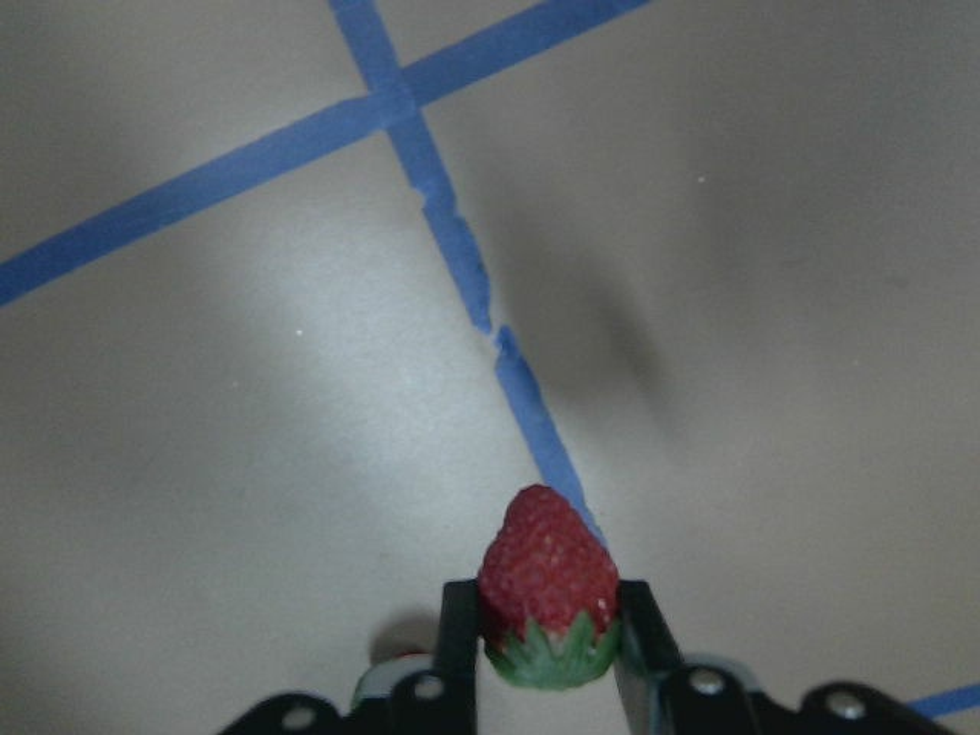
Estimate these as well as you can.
### Width across the strawberry at (548, 574), please. In millimeters, please. Format: JSON
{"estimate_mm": 28}

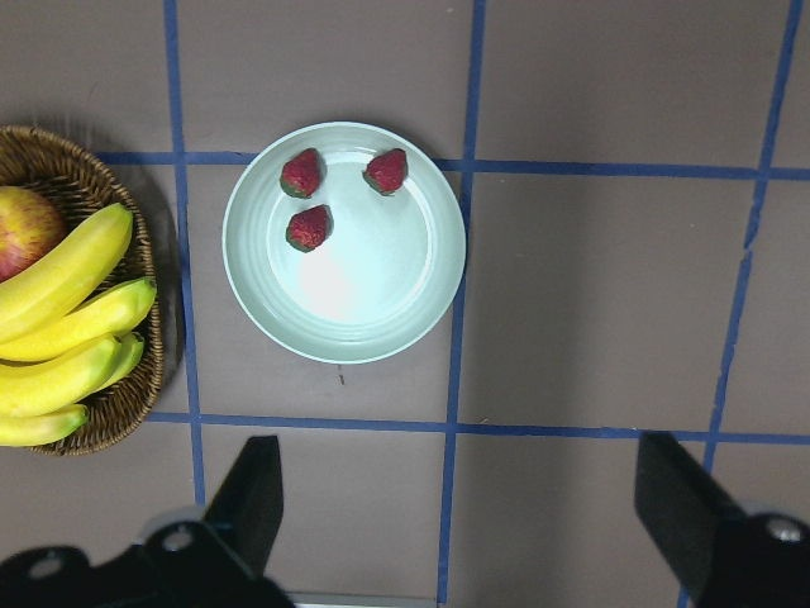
### Width across the plate at (368, 291), please. In millimeters, please. Format: JSON
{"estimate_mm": 195}

